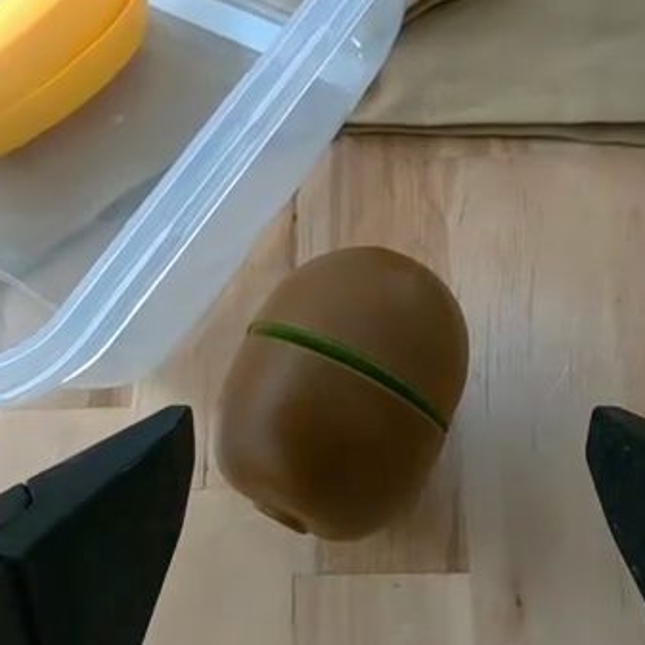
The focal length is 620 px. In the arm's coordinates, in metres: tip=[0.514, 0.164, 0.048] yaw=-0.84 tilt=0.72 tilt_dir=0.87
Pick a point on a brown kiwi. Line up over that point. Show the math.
Brown kiwi: pixel (345, 393)
Where the gripper would land: (408, 455)
Offset right in the picture: about -0.012 m
Offset up in the picture: about 0.011 m
Picture right, in the arm's axes = (cos(yaw), sin(yaw)) = (cos(-0.84), sin(-0.84)) = (0.667, -0.745)
Picture up, in the arm's axes = (-sin(yaw), cos(yaw)) = (0.745, 0.667)
Move = offset right * picture right + offset up * picture up = -0.012 * (0.667, -0.745) + 0.011 * (0.745, 0.667) = (0.000, 0.016) m
New position = tip + move = (0.514, 0.164) + (0.000, 0.016) = (0.514, 0.180) m
Length of the move = sqrt(0.000^2 + 0.016^2) = 0.016 m
Lined up to begin with (within 0.02 m)? 0.016 < 0.02, so yes
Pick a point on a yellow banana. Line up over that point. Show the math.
Yellow banana: pixel (0, 67)
Where the gripper would land: (408, 455)
Offset right in the picture: about -0.112 m
Offset up in the picture: about 0.112 m
Picture right, in the arm's axes = (cos(yaw), sin(yaw)) = (cos(-0.84), sin(-0.84)) = (0.667, -0.745)
Picture up, in the arm's axes = (-sin(yaw), cos(yaw)) = (0.745, 0.667)
Move = offset right * picture right + offset up * picture up = -0.112 * (0.667, -0.745) + 0.112 * (0.745, 0.667) = (0.009, 0.158) m
New position = tip + move = (0.514, 0.164) + (0.009, 0.158) = (0.523, 0.322) m
Length of the move = sqrt(0.009^2 + 0.158^2) = 0.158 m
Lined up to begin with (within 0.02 m)? 0.158 >= 0.02, so no
